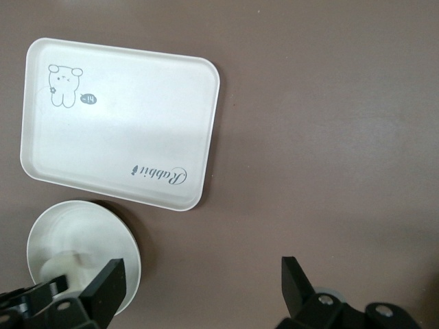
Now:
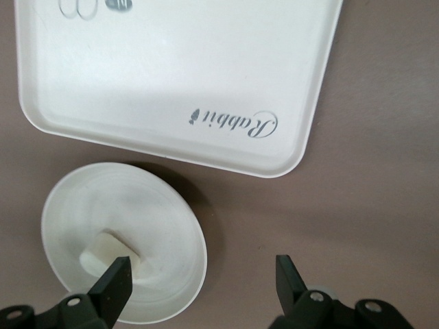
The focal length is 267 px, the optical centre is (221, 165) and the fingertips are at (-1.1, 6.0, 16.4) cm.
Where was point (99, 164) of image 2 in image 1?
[70, 201]
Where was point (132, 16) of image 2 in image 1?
[96, 107]
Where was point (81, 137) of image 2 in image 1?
[60, 183]
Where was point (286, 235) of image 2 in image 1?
[197, 251]
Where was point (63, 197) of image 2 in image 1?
[44, 224]
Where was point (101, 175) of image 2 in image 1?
[72, 209]
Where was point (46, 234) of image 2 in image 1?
[30, 249]
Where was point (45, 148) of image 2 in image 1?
[34, 190]
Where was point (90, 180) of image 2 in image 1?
[64, 212]
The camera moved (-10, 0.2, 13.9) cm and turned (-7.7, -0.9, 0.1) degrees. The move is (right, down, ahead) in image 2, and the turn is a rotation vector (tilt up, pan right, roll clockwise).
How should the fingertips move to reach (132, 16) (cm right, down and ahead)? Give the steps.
Match in image 1: (96, 107)
Lens distortion: small
Corrected for the turn = (96, 107) rotated by (7.7, 0.9, -0.1) degrees = (96, 69)
Shift in y = 69 - 16 = 53 px
Pixels from centre = 69 - 165 = -96 px
Depth = (focal length * move down - pixels from centre * move ahead) / shift = (267 * 0.2 - (-96) * 13.9) / 53 = (53.4 - (-1334.4)) / 53 = 1387.8 / 53 = 26.2 cm
Right of the camera: about -8.9 cm
Down from the camera: about -14.8 cm
Offset = (right, down, depth) - fingertips = (-8.9, -14.8, 26.2) - (-1.1, 6.0, 16.4) = (-7.8, -20.8, 9.8) cm
Between the fingers? no
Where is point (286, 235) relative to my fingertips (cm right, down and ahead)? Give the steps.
Match in image 1: (197, 251)
Lens distortion: small
Corrected for the turn = (197, 251) rotated by (7.7, 0.9, -0.1) degrees = (202, 213)
Shift in x = 202 - 286 = -84 px
Pixels from centre = 202 - 221 = -19 px
Depth = (focal length * move right - pixels from centre * move ahead) / shift = (267 * (-10) - (-19) * 13.9) / (-84) = (-2670 - (-264.1)) / (-84) = -2405.9 / (-84) = 28.6 cm
Right of the camera = (x - centre x) * depth / focal length = (286 - 221) * 28.6 / 267 = 7.0 cm
Down from the camera = (y - centre y) * depth / focal length = (235 - 165) * 28.6 / 267 = 7.5 cm
Offset = (right, down, depth) - fingertips = (7.0, 7.5, 28.6) - (-1.1, 6.0, 16.4) = (8.1, 1.5, 12.2) cm
Between the fingers? no
